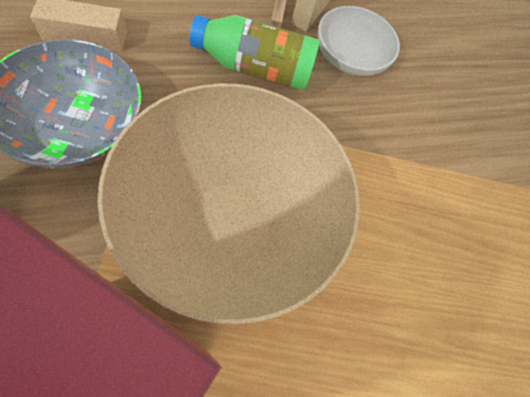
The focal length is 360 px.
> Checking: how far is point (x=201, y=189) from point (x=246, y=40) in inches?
6 inches
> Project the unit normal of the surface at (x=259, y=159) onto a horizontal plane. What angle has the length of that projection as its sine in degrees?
44 degrees
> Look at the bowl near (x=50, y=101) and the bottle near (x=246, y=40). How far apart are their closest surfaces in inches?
3 inches
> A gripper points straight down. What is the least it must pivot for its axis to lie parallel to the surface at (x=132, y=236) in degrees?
32 degrees
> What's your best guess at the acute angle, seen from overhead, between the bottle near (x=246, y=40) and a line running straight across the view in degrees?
13 degrees
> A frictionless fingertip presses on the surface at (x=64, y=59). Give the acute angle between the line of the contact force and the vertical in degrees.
55 degrees
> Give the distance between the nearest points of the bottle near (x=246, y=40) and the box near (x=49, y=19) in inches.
3 inches
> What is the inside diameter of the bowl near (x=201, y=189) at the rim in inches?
7 inches
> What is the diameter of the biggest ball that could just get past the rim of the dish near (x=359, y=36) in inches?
4 inches
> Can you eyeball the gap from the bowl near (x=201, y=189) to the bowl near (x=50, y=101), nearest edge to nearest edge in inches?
1 inch
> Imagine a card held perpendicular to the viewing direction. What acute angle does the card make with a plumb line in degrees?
66 degrees
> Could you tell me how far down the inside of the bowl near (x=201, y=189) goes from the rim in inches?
3 inches
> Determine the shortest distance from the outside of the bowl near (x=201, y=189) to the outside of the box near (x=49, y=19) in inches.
5 inches
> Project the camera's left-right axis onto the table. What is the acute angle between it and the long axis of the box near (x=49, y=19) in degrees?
3 degrees
